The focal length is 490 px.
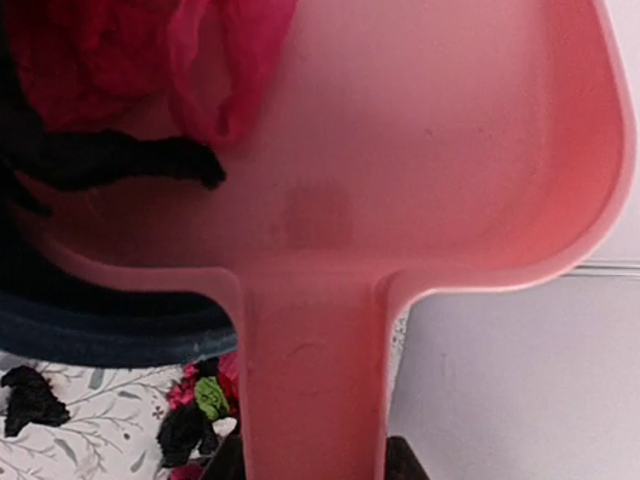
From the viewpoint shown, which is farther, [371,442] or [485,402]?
[485,402]

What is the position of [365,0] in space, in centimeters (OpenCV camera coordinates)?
(1.2, -6.3, 11.8)

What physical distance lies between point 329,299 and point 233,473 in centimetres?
3.7

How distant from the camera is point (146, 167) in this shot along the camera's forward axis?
0.363 ft

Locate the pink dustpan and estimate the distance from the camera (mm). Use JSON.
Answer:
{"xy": [431, 133], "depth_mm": 113}

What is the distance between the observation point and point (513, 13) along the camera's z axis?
0.114 meters

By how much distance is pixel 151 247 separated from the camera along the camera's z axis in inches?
4.39

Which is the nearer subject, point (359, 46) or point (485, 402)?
point (359, 46)

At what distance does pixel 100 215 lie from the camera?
109 mm

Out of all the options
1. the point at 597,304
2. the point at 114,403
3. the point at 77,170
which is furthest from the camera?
the point at 597,304

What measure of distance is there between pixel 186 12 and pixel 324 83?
0.133 feet

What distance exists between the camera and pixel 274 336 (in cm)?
7.6

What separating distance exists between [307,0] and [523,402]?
3.141 feet

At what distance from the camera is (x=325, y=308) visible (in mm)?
76

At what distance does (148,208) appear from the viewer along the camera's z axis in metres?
0.113

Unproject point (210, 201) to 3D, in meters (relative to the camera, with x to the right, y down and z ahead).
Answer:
(-0.026, -0.009, 0.114)

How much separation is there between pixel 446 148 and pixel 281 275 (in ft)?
0.191

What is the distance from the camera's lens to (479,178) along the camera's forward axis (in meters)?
0.112
